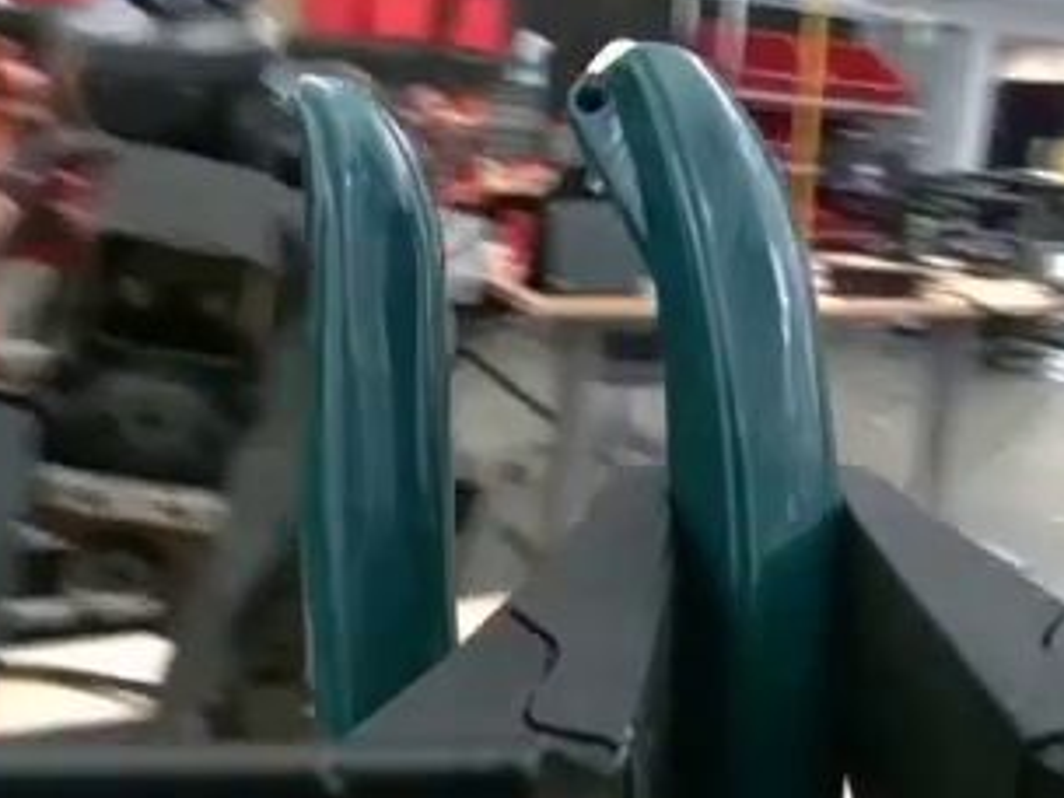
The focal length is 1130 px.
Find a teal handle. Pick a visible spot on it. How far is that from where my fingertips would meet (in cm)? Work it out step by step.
Where the fingertips would meet: at (738, 509), depth ≈ 10.9 cm
Teal handle: at (379, 449), depth ≈ 10.5 cm
Ahead = object depth - fingertip depth = 10.5 - 10.9 = -0.4 cm
Right of the fingertips ≈ -3.4 cm
Down from the fingertips ≈ -0.6 cm
Straight-line distance = √(ahead² + right² + down²) = √((-0.4)² + (-3.4)² + (-0.6)²) = 3.5 cm
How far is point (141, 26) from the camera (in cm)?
33.0
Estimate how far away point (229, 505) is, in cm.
28.9
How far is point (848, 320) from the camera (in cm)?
260.8
